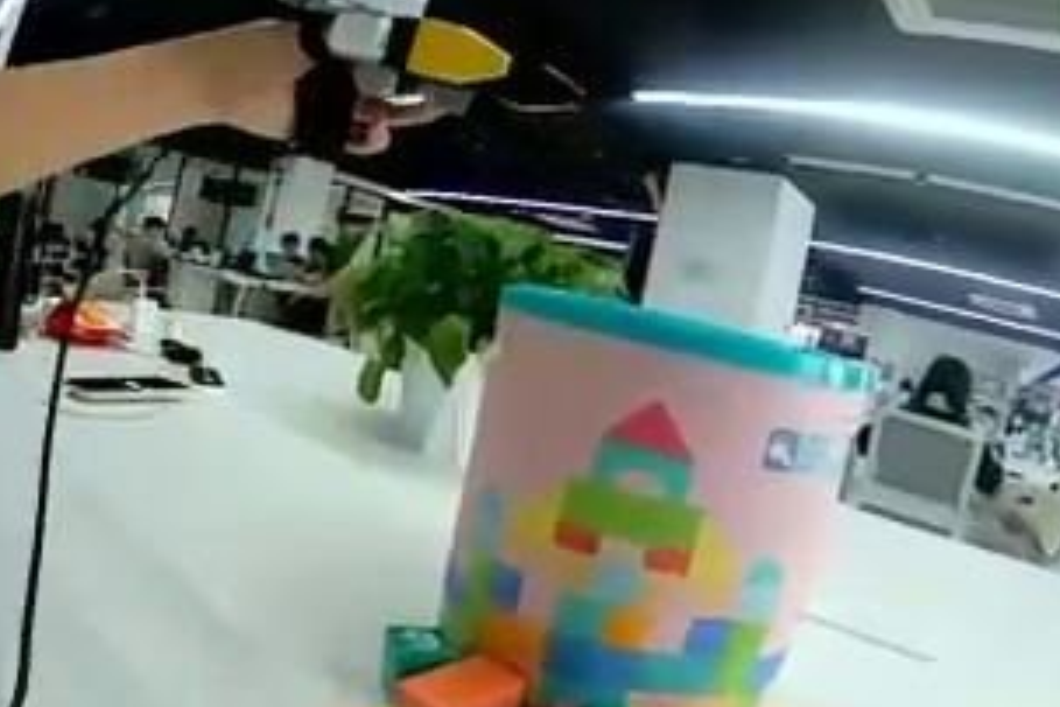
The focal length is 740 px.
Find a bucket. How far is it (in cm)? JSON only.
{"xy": [645, 530], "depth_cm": 30.6}
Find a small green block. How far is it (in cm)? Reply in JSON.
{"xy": [411, 645], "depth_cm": 32.3}
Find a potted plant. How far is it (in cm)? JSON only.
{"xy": [428, 278], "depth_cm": 78.2}
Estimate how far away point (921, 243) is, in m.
5.277
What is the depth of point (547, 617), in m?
0.319
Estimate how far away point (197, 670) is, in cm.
30.3
